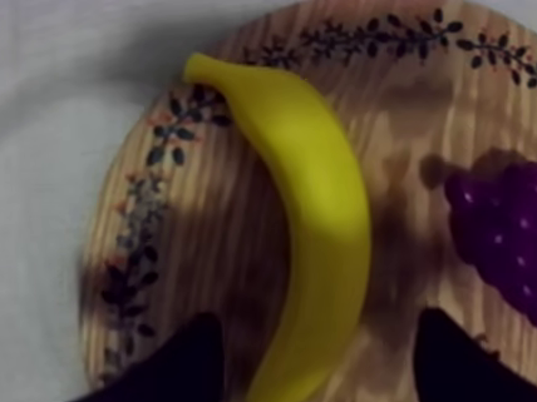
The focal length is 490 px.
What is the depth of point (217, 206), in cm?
19.4
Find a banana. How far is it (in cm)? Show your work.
Pixel: (311, 238)
Endpoints: (262, 68), (322, 385)
Size in pixels = sqrt((322 - 262)^2 + (385 - 68)^2) = 323 px
Physical size ≈ 12.4 cm
Depth = focal length * physical size / size in pixels = 490 * 12.4 / 323 = 18.8 cm
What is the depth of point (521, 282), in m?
0.192
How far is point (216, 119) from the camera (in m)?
0.189
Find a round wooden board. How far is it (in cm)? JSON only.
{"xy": [154, 188], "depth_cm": 18.4}
